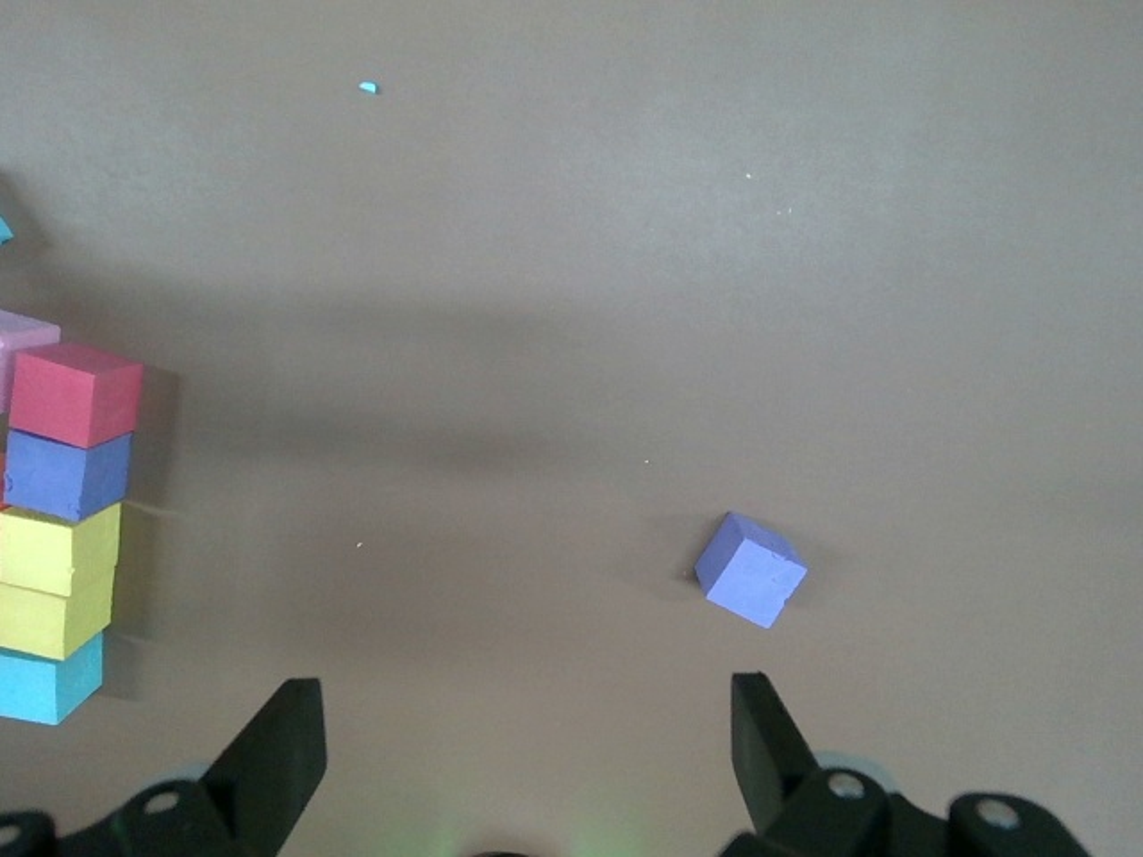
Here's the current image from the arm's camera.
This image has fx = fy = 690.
Question: the purple block at pixel 752,570 broader than 30 millimeters
Answer: yep

Question: what's the real distance the purple block at pixel 752,570 to the red block at pixel 74,391
I need it in mm.
Answer: 529

